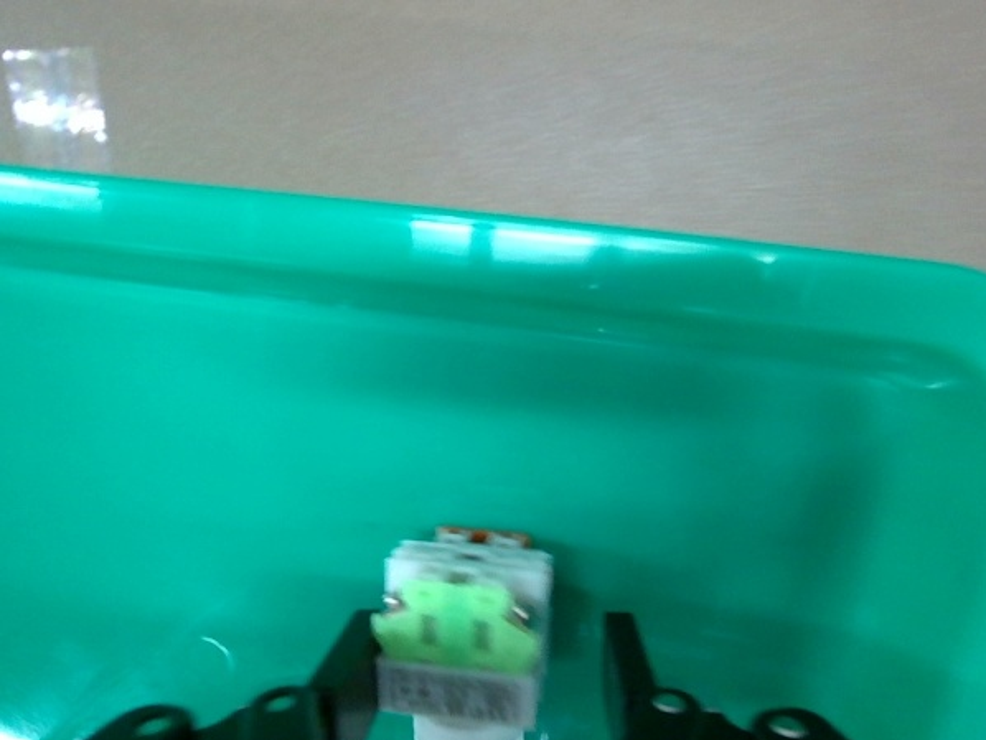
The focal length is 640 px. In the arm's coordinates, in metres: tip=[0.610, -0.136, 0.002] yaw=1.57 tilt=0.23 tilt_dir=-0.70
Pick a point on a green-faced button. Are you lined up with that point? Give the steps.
Green-faced button: at (460, 635)
Where the gripper would land: (492, 644)
Error right in the picture: about -0.002 m
Error up in the picture: about 0.018 m
Picture right, in the arm's axes = (cos(yaw), sin(yaw)) = (cos(1.57), sin(1.57)) = (0.001, 1.000)
Picture up, in the arm's axes = (-sin(yaw), cos(yaw)) = (-1.000, 0.001)
Move = error right * picture right + error up * picture up = -0.002 * (0.001, 1.000) + 0.018 * (-1.000, 0.001) = (-0.018, -0.002) m
New position = tip + move = (0.610, -0.136) + (-0.018, -0.002) = (0.592, -0.138) m
Distance to move = sqrt((-0.018)^2 + (-0.002)^2) = 0.018 m
Lined up (within 0.02 m)? 0.018 < 0.02, so yes
